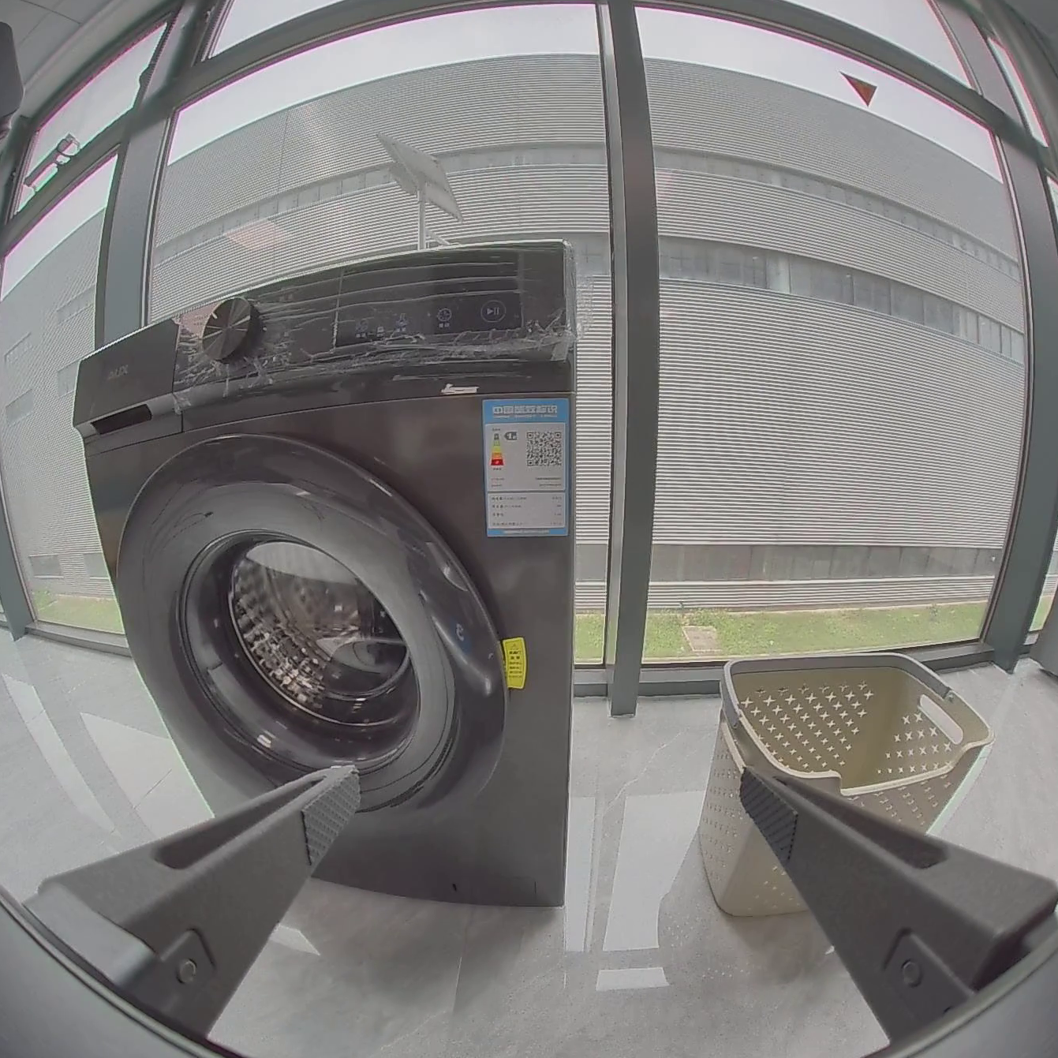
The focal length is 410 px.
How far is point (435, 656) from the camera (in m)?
0.38
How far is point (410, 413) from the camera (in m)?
0.31
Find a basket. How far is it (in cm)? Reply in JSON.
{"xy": [877, 731], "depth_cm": 58.6}
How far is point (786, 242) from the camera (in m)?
0.70
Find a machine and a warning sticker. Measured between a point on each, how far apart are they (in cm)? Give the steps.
Machine: pixel (330, 471), depth ≈ 32.5 cm
Warning sticker: pixel (525, 446), depth ≈ 31.4 cm
Offset in the image plane ≈ 16.9 cm
Depth offset = 32.5 − 31.4 = 1.1 cm
Distance = √(offset in the image plane² + depth offset²) = √(16.9² + 1.1²) = 16.9 cm
